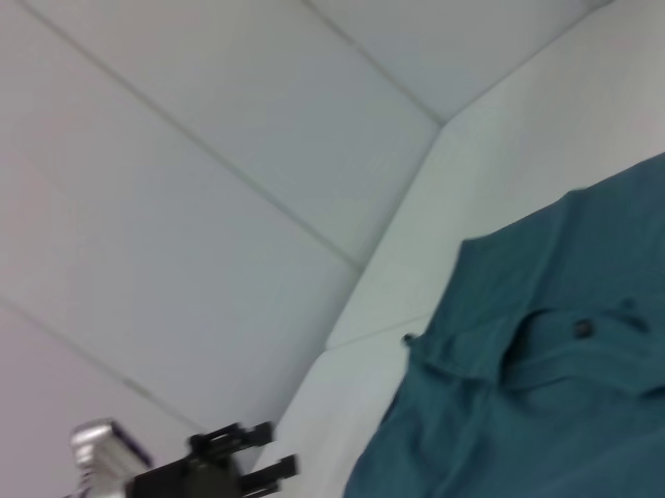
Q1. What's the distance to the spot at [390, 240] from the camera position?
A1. 111.0cm.

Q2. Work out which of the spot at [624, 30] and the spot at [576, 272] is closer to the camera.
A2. The spot at [576, 272].

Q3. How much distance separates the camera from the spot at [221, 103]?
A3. 111.7cm.

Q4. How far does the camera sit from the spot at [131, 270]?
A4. 99.7cm.

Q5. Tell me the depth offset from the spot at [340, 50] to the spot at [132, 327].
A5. -28.0cm.

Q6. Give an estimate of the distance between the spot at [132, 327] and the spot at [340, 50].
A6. 67.3cm.

